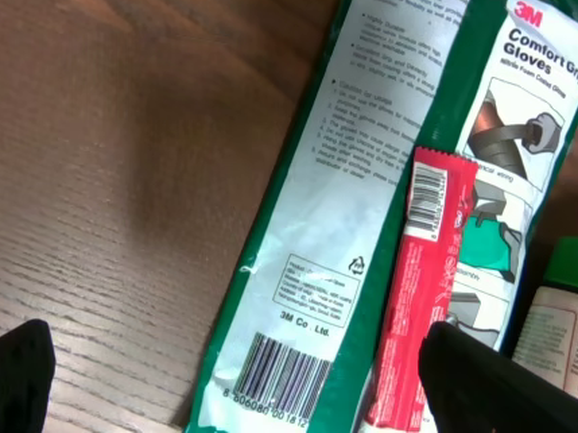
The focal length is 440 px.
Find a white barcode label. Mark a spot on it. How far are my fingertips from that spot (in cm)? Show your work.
Where the fingertips would meet: at (230, 345), depth ≈ 9.5 cm
White barcode label: at (429, 177), depth ≈ 19.5 cm
Ahead = object depth − fingertip depth = 19.5 − 9.5 = 10.0 cm
Right of the fingertips ≈ 8.8 cm
Down from the fingertips ≈ -4.0 cm
Total distance = √(ahead² + right² + down²) = √(10.0² + 8.8² + (-4.0)²) = 13.9 cm
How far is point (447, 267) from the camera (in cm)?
19.3
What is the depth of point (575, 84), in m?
0.212
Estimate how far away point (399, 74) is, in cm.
19.5
